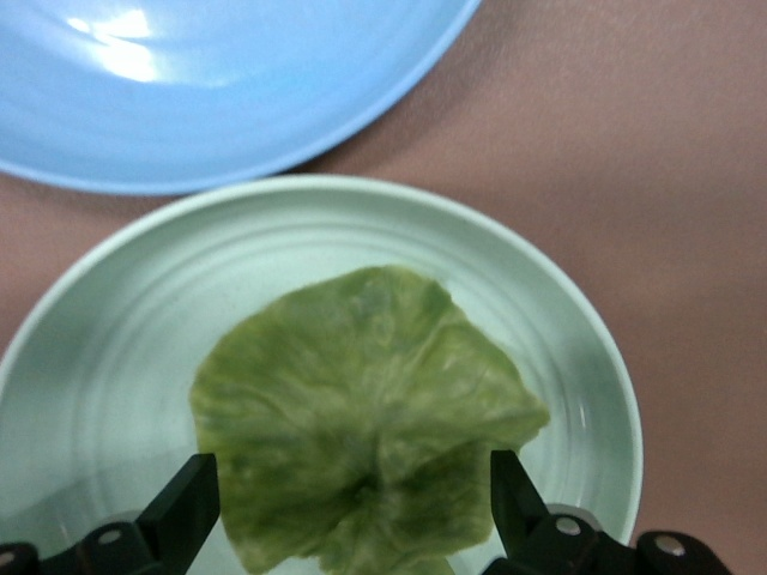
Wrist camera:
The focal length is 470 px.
[request] How far left/right must the TCP travel to sit in line with the pale green round plate seen at (108, 347)? Tell me briefly.
[reply] Estimate: 73 mm left.
[request] In the picture from the camera on the wrist, what's the up/down difference between the wrinkly green lettuce leaf seen at (360, 413) and the gripper's direction line? Answer in a sentence.
[reply] Jog 22 mm up.
